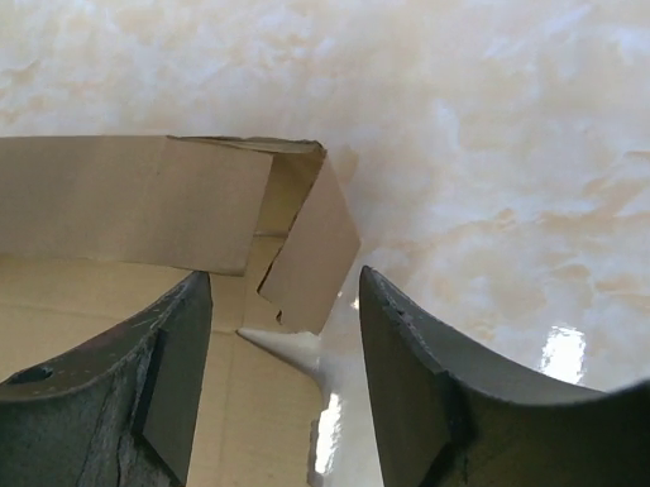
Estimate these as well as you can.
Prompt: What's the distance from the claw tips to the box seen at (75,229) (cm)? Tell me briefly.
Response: I estimate 7.0 centimeters.

